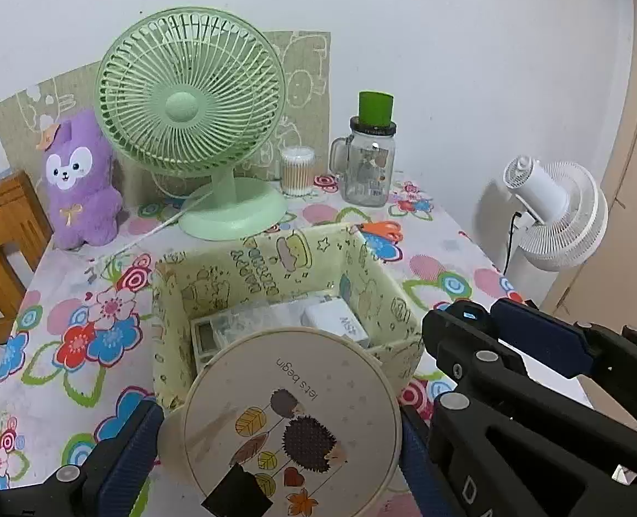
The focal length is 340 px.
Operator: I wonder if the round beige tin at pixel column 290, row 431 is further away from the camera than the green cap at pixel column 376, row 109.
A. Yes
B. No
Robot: B
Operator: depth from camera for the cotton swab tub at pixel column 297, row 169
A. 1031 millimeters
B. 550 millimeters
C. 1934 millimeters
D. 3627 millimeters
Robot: B
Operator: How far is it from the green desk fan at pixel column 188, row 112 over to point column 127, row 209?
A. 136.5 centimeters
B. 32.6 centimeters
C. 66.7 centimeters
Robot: B
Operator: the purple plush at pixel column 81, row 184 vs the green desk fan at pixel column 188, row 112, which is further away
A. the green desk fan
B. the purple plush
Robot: B
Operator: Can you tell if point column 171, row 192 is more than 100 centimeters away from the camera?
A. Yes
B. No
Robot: B
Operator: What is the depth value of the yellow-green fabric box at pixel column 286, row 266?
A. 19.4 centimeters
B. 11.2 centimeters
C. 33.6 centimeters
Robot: C
